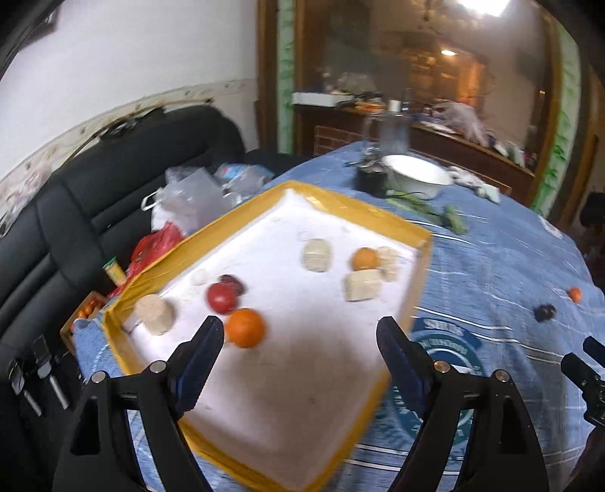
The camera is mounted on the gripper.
1. Which object lies further away from the lens, the spot at pixel (x=359, y=378) or the spot at pixel (x=206, y=91)?
spot at pixel (x=206, y=91)
2. Would you say the spot at pixel (x=430, y=245) is behind the spot at pixel (x=366, y=178), depth-wise, from the camera's view? Yes or no?
No.
3. closer one? the spot at pixel (x=244, y=231) / the spot at pixel (x=174, y=232)
spot at pixel (x=244, y=231)
